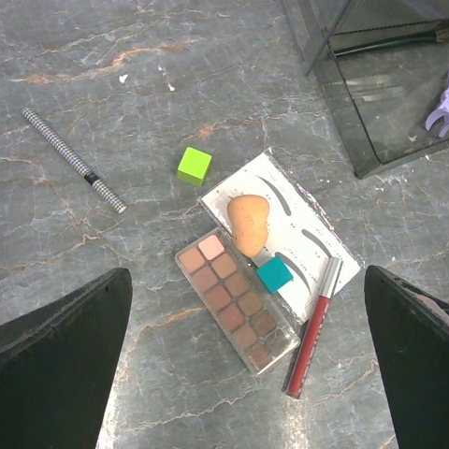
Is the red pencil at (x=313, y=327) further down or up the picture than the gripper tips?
down
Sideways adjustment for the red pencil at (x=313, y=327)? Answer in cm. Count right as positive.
+6
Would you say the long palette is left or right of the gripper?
left
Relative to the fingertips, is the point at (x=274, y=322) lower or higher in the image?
lower
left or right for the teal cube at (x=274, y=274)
right
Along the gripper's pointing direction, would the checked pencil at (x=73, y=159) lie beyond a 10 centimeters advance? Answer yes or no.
yes
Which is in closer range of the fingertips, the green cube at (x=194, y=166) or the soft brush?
green cube
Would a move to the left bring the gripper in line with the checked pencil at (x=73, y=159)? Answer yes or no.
yes
